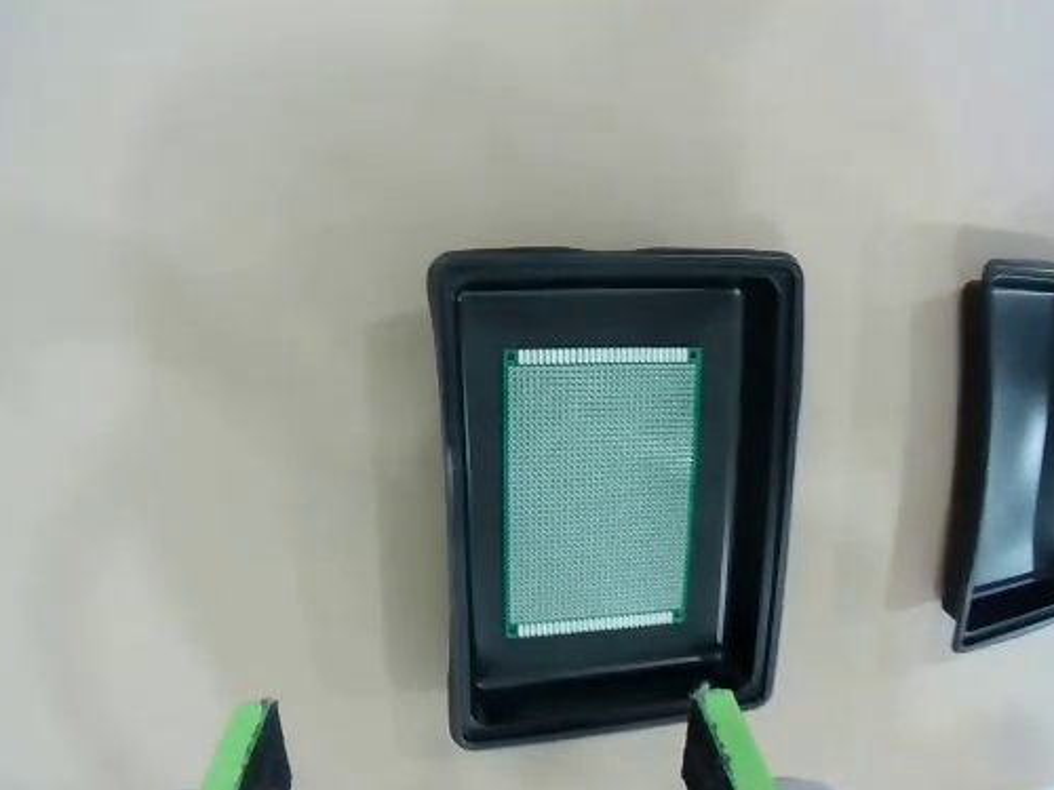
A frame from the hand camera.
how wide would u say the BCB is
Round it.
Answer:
roughly 3 inches
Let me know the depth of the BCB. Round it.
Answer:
roughly 12 inches
